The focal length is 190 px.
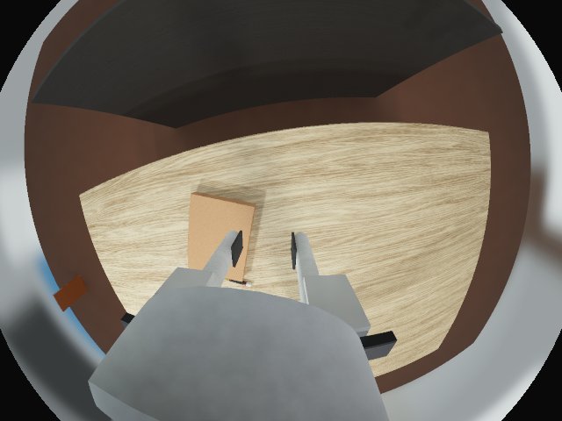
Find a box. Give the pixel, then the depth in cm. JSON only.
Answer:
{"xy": [213, 228], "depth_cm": 35.9}

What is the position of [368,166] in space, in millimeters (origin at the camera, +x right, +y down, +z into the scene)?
(179, -91, 353)

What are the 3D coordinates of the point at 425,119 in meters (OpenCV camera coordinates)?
(1.114, -0.701, 1.045)

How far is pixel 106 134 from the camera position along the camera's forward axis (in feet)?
3.43

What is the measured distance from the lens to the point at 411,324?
0.48 meters

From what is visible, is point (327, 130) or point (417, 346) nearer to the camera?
point (327, 130)

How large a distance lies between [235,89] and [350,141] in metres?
0.66

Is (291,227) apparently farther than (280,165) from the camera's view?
Yes

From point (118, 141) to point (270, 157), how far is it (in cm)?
156.2

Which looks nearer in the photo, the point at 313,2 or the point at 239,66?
the point at 313,2

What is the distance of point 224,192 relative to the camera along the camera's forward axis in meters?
0.37

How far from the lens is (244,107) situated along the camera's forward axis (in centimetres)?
102.4

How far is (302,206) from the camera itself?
0.37m

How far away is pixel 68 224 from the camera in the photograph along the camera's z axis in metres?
1.26

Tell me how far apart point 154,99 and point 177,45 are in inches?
14.29

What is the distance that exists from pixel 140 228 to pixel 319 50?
2.510 ft

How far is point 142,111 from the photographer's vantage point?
628 mm

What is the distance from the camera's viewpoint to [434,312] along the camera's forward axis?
480 millimetres
